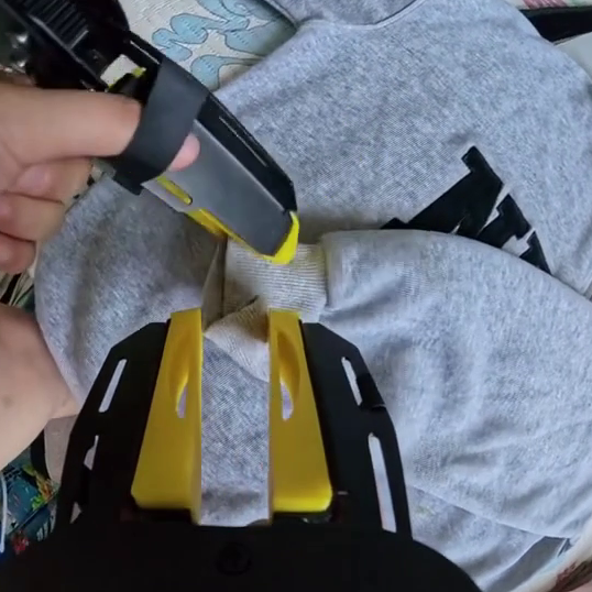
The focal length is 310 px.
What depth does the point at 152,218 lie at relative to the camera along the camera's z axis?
238mm

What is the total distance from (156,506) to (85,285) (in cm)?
24.2

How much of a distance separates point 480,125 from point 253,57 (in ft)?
0.756

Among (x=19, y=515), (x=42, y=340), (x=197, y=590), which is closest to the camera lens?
(x=197, y=590)

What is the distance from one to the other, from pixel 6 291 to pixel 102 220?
19.29 inches

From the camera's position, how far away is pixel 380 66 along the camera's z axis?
0.256 meters

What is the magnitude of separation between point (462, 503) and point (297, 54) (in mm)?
455

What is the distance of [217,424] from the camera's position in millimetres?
234

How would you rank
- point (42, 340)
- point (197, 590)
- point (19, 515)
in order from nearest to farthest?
1. point (197, 590)
2. point (42, 340)
3. point (19, 515)

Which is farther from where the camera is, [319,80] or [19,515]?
[19,515]

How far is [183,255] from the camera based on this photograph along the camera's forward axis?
0.240 meters

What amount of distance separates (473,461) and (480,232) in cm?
20.5

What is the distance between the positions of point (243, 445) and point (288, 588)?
0.711 feet

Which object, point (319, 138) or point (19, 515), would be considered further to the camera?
point (19, 515)

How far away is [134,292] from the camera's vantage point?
235 millimetres

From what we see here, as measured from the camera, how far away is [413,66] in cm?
25.7

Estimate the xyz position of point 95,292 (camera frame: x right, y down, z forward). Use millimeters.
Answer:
(-170, -6, 227)

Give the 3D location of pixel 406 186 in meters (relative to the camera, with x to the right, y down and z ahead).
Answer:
(0.096, -0.093, 0.252)

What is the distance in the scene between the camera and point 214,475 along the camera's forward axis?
0.235 meters

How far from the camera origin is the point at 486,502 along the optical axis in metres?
0.244

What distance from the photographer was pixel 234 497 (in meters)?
0.237

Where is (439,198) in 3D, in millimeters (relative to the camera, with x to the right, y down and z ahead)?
(126, -85, 253)
